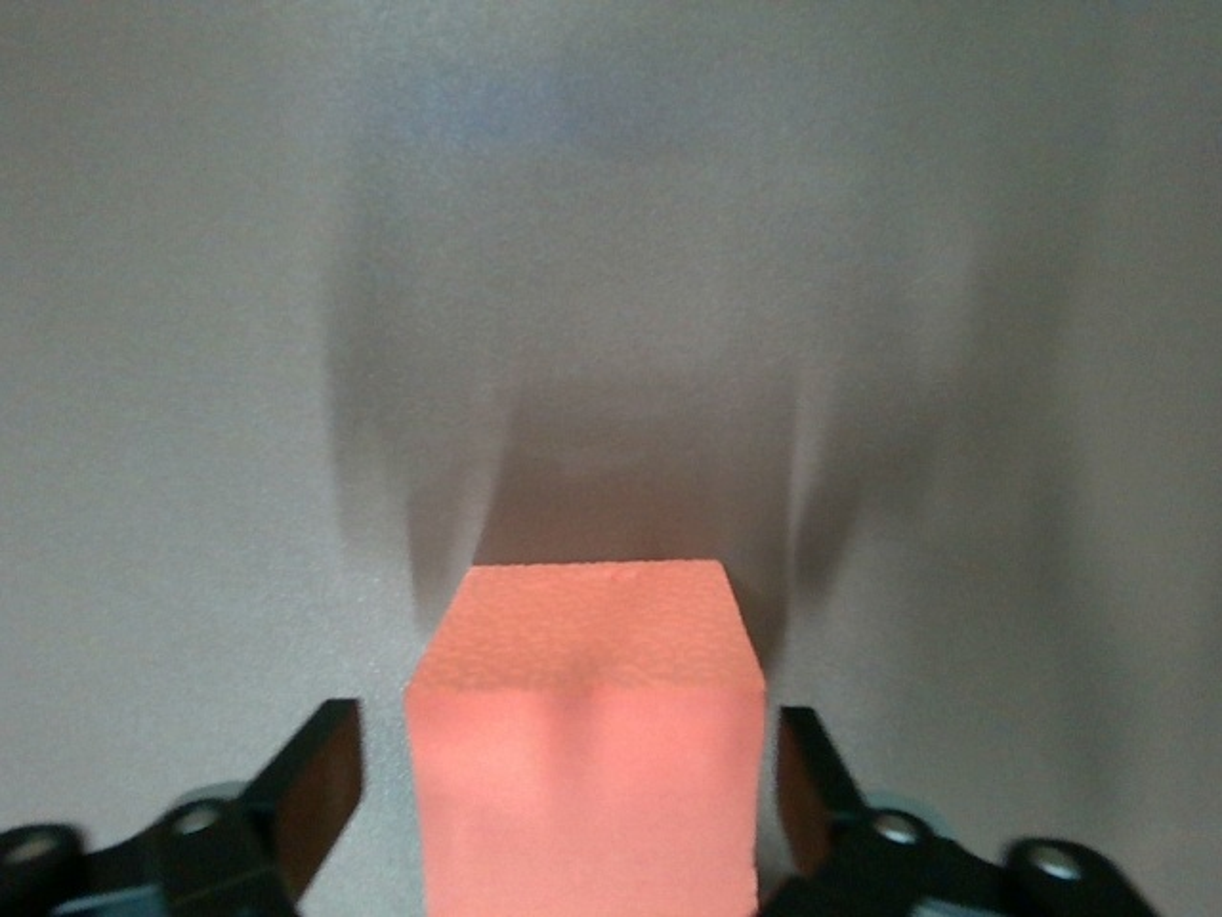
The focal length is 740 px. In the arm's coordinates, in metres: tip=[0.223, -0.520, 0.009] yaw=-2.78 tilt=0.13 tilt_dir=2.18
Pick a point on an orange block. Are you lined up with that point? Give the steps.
Orange block: at (583, 765)
Going straight down, the gripper lands at: (570, 746)
Gap right in the picture ≈ 0.004 m
Gap up in the picture ≈ 0.023 m (measured parallel to the ground, though from here the point appears below the landing spot)
Picture right, in the arm's axes = (cos(yaw), sin(yaw)) = (cos(-2.78), sin(-2.78)) = (-0.935, -0.354)
Picture up, in the arm's axes = (-sin(yaw), cos(yaw)) = (0.354, -0.935)
Move = gap right × picture right + gap up × picture up = 0.004 × (-0.935, -0.354) + 0.023 × (0.354, -0.935) = (0.004, -0.023) m
Goal = tip + move = (0.223, -0.520) + (0.004, -0.023) = (0.227, -0.543) m
Distance to move = √(0.004² + (-0.023)²) = 0.023 m
Lined up (within 0.02 m)? 0.023 ≥ 0.02, so no
